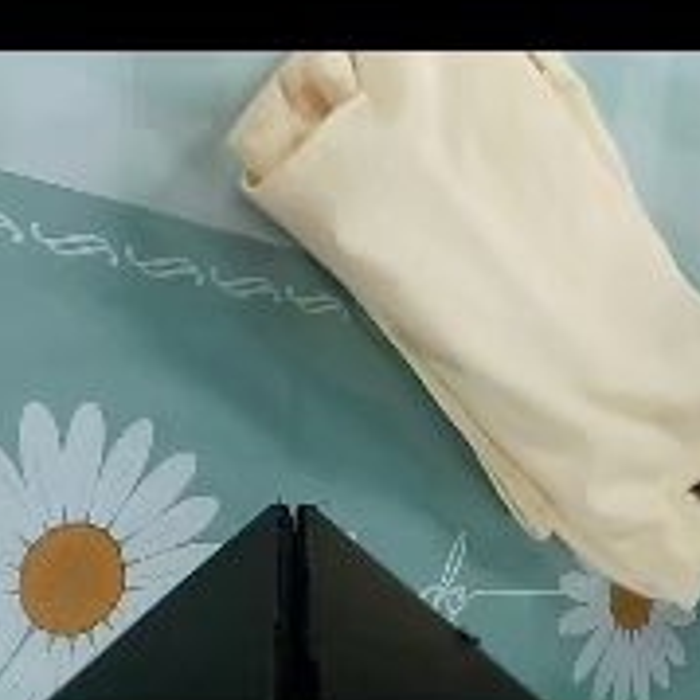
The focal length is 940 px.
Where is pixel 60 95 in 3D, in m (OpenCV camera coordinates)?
(-0.098, -0.086, 0.317)

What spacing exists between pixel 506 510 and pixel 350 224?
18.3cm

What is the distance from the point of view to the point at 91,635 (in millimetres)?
310

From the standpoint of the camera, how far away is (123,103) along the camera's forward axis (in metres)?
0.331

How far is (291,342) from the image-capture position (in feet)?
1.213

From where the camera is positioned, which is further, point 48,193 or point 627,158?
point 627,158

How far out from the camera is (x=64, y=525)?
0.307 m

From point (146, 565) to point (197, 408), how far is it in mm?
59

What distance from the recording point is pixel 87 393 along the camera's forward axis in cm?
31.6

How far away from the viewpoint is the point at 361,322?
0.393 meters

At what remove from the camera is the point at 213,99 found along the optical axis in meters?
0.354

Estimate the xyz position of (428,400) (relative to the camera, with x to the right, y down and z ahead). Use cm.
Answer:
(3.4, 2.2, 41.3)

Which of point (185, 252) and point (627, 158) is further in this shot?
point (627, 158)

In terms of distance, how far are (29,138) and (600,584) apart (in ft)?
1.134

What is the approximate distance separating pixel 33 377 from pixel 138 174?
0.082m

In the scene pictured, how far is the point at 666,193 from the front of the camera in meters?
0.529

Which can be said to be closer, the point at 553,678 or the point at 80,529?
the point at 80,529

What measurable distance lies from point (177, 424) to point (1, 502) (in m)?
0.068

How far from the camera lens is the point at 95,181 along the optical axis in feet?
1.059

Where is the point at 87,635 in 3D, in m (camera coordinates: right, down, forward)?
(-0.088, 0.096, 0.309)

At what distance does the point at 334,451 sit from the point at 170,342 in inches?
3.33
